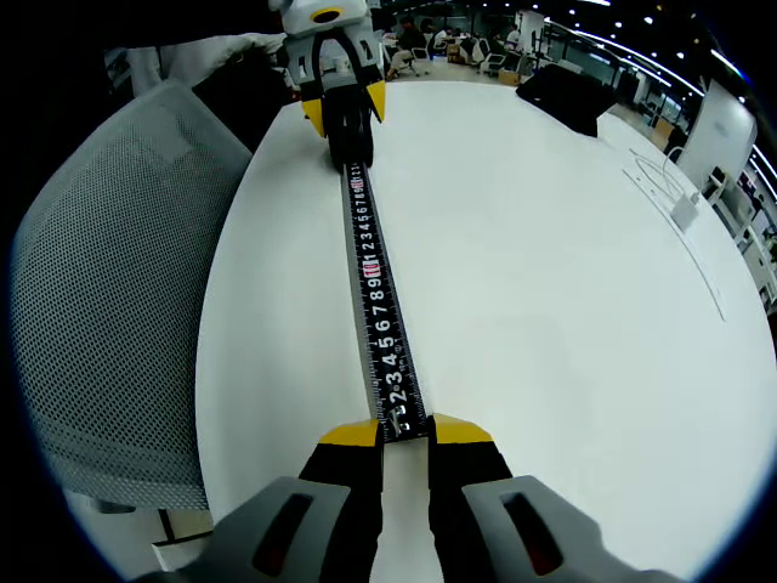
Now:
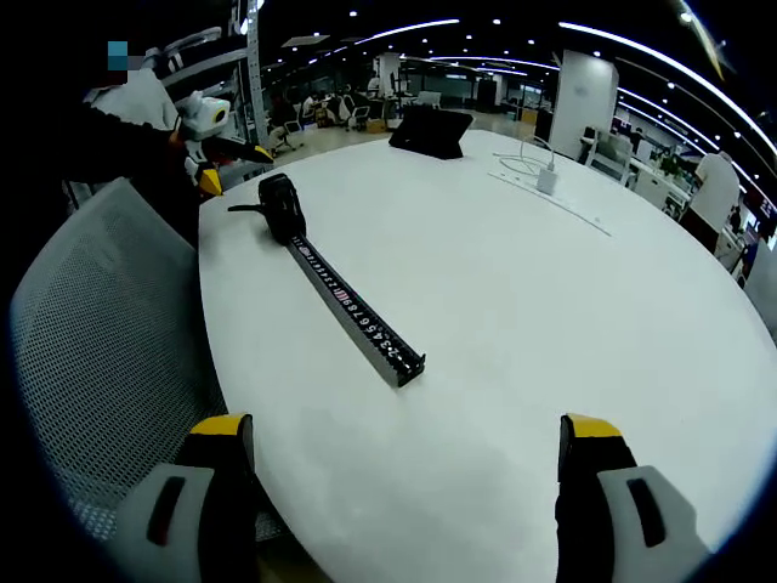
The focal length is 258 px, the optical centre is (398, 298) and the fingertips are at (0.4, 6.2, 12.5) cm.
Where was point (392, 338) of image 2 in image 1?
[407, 373]
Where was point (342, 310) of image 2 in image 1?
[361, 295]
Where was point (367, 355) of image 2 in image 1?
[365, 376]
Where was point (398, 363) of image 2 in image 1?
[394, 419]
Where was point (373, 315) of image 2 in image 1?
[398, 320]
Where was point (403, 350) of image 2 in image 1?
[412, 401]
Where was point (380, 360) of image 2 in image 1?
[375, 397]
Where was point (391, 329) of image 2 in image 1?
[410, 358]
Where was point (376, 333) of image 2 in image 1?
[390, 353]
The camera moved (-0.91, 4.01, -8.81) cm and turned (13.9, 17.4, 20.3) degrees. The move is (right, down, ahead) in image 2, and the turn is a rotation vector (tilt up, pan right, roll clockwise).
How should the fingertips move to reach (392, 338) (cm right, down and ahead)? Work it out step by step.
In image 1: (407, 373)
Lens distortion: small
Corrected for the turn = (407, 373) rotated by (-13.9, -17.4, -20.3) degrees = (367, 455)
Disparity in y = 455 - 338 = 117 px
Pixels from centre = 455 - 298 = 157 px
Depth = (focal length · move down - pixels from centre · move ahead) / disparity = (258 · 4.01 - 157 · (-8.81)) / 117 = (1034.58 - (-1383.17)) / 117 = 2417.75 / 117 = 20.7 cm
Right of the camera = (x - centre x) · depth / focal length = (392 - 398) · 20.7 / 258 = -0.5 cm
Down from the camera = (y - centre y) · depth / focal length = (338 - 298) · 20.7 / 258 = 3.2 cm
From the fingertips = (right, down, depth) - fingertips = (-0.5, 3.2, 20.7) - (0.4, 6.2, 12.5) = (-0.9, -3.0, 8.2) cm
Would the fingertips close on that exact spot? no
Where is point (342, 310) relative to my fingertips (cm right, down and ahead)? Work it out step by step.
In image 1: (361, 295)
Lens distortion: small
Corrected for the turn = (361, 295) rotated by (-13.9, -17.4, -20.3) degrees = (287, 391)
Disparity in y = 391 - 310 = 81 px
Pixels from centre = 391 - 298 = 93 px
Depth = (focal length · move down - pixels from centre · move ahead) / disparity = (258 · 4.01 - 93 · (-8.81)) / 81 = (1034.58 - (-819.33)) / 81 = 1853.91 / 81 = 22.9 cm
Right of the camera = (x - centre x) · depth / focal length = (342 - 398) · 22.9 / 258 = -5.0 cm
Down from the camera = (y - centre y) · depth / focal length = (310 - 298) · 22.9 / 258 = 1.1 cm
From the fingertips = (right, down, depth) - fingertips = (-5.0, 1.1, 22.9) - (0.4, 6.2, 12.5) = (-5.4, -5.1, 10.4) cm
Would the fingertips close on that exact spot? no
